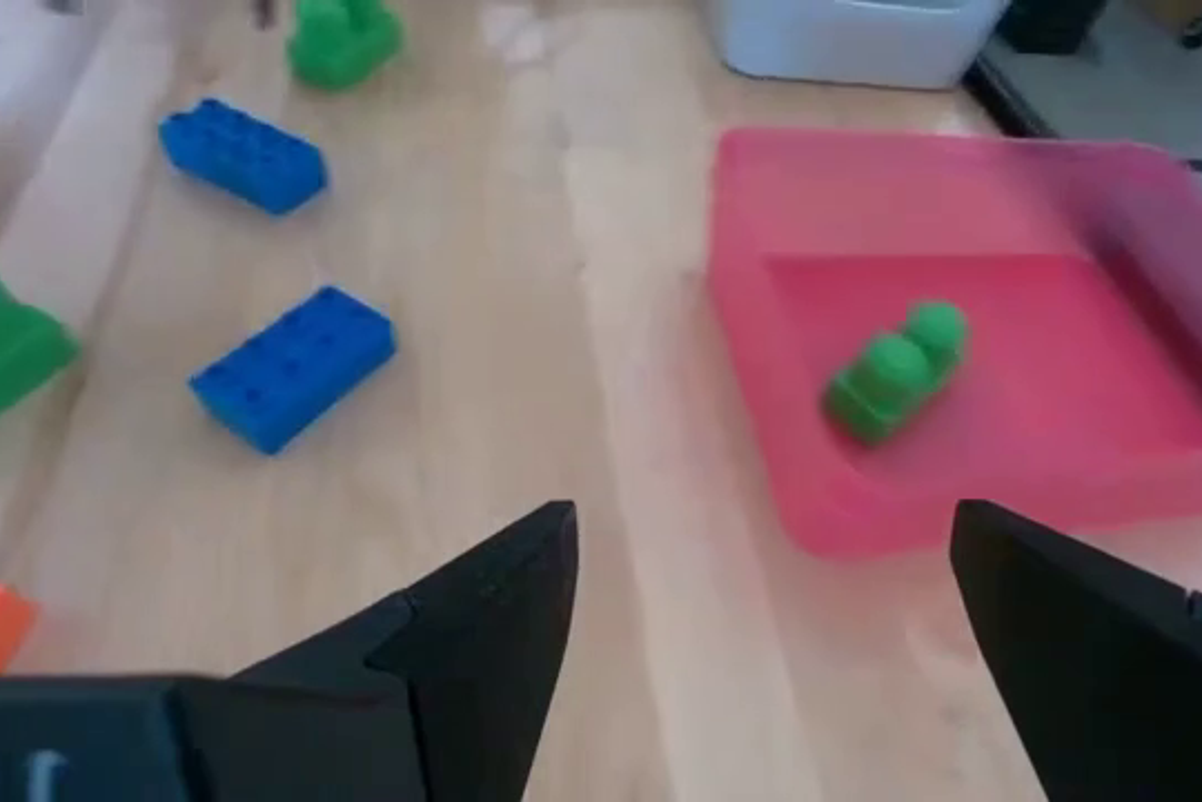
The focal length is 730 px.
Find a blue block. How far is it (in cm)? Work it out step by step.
Location: (270, 388)
Opposite edges: (224, 423), (364, 306)
Span in the image = √((364 − 224)² + (423 − 306)²) = 182 px
Actual span ≈ 6.1 cm
Distance from the camera = focal length × actual span ÷ span in the image = 730 × 6.1 ÷ 182 = 24.5 cm
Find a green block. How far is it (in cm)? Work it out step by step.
Location: (343, 43)
Opposite edges: (288, 44), (399, 44)
Span in the image = 399 − 288 = 111 px
Actual span ≈ 5.7 cm
Distance from the camera = focal length × actual span ÷ span in the image = 730 × 5.7 ÷ 111 = 37.5 cm
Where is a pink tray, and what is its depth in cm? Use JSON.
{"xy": [1165, 390], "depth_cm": 34.8}
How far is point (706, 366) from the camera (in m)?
0.308
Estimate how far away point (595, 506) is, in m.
0.258
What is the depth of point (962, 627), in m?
0.255
